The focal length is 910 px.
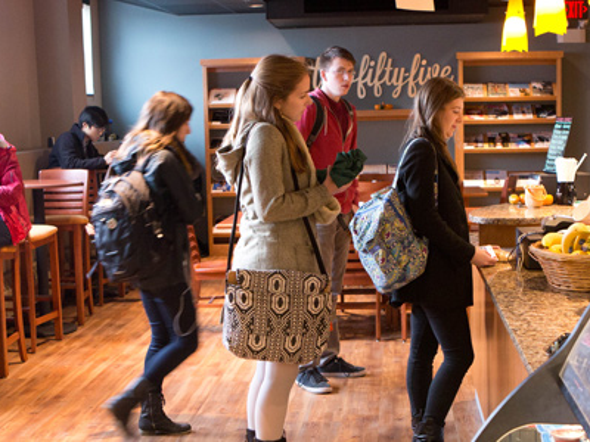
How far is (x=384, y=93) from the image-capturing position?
9.23 metres

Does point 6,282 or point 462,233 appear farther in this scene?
point 6,282

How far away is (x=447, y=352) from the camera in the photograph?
3.09 meters

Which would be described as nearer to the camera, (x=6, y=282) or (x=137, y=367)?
(x=137, y=367)

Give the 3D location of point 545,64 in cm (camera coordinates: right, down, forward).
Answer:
(252, -158, 898)

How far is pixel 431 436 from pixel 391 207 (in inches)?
33.0

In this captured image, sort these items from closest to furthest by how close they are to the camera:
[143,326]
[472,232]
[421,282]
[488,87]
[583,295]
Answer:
[583,295] → [421,282] → [472,232] → [143,326] → [488,87]

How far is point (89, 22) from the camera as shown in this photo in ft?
30.9

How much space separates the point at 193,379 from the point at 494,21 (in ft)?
18.8

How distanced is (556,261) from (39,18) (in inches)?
250

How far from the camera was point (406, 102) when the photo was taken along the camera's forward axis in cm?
921

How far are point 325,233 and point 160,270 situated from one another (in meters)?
0.89

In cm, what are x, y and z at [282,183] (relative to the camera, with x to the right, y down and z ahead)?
(-4, -12, 292)

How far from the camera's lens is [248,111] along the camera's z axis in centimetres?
298

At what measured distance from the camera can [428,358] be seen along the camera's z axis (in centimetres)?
325

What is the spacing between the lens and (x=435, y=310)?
304 cm

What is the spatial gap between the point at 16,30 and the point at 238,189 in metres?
5.09

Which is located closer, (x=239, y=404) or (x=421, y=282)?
(x=421, y=282)

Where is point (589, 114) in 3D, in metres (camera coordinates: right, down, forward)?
(3.00, -1.09, 9.03)

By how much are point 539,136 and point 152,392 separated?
6.32m

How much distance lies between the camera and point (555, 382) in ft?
5.12

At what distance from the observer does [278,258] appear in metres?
2.96

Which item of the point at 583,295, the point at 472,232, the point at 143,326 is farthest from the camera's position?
the point at 143,326
